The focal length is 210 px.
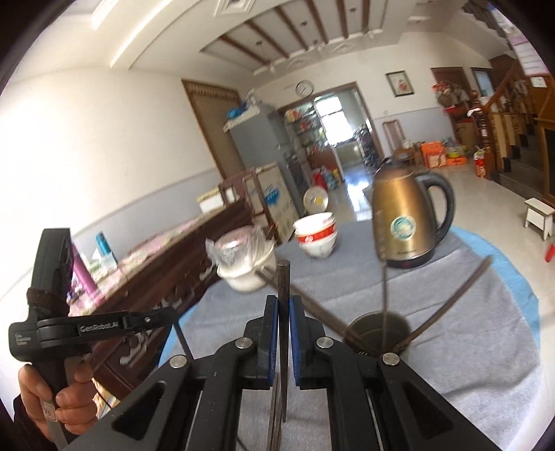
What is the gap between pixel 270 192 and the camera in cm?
224.1

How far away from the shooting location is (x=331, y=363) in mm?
67

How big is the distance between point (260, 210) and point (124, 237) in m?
1.126

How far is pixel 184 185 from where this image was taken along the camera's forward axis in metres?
1.955

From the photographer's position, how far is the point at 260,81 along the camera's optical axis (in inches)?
134.34

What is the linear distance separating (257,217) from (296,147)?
2.341m

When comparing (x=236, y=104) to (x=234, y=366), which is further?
(x=236, y=104)

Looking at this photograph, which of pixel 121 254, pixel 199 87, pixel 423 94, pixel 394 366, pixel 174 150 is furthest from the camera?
pixel 423 94

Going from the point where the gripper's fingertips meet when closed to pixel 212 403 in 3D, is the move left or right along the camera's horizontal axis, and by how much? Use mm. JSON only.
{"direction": "left", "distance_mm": 22}

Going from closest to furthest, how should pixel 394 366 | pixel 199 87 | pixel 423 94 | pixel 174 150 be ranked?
pixel 394 366 → pixel 174 150 → pixel 199 87 → pixel 423 94

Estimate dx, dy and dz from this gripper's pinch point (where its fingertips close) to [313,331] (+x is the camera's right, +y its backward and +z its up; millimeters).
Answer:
(14, 39, -3)

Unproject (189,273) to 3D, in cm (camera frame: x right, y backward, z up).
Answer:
(-31.1, -68.0, -9.9)

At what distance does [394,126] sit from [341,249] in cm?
419.1

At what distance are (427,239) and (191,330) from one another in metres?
0.605

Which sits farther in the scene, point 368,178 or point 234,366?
point 368,178

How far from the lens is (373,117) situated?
348.5cm

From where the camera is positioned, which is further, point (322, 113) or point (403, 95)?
point (322, 113)

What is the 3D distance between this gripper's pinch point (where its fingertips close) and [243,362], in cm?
6.0

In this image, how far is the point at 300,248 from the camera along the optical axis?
2.338 ft

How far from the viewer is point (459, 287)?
0.282m

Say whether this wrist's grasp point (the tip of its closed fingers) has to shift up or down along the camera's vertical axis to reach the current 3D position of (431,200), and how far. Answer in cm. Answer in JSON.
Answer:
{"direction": "up", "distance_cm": 12.9}

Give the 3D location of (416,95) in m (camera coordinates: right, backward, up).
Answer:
(2.772, -2.887, 3.049)

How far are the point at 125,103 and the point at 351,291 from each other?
7.734 ft

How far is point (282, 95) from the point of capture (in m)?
3.770

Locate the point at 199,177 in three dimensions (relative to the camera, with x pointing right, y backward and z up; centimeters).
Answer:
(-90.0, -218.5, 76.0)

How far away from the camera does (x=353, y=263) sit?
509 millimetres

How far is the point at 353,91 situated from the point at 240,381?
4.962 m
